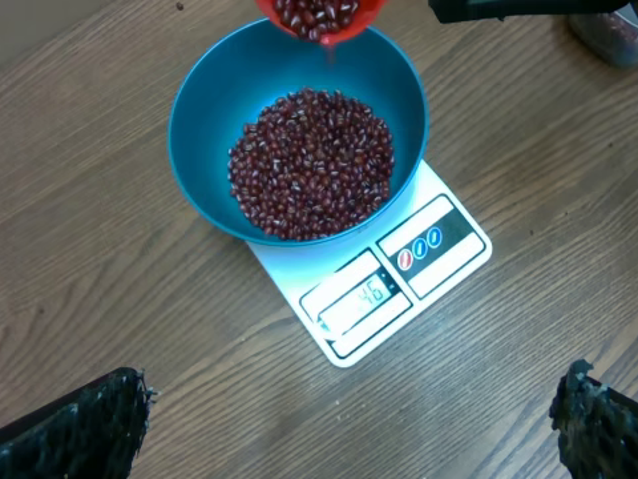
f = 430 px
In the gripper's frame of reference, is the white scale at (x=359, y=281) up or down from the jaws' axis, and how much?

10.0 cm down

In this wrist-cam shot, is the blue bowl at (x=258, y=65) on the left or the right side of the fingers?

left

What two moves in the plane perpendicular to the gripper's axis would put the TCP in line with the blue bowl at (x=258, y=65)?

7.4 cm left; 4.8 cm up

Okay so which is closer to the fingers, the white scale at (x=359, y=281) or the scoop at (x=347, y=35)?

scoop

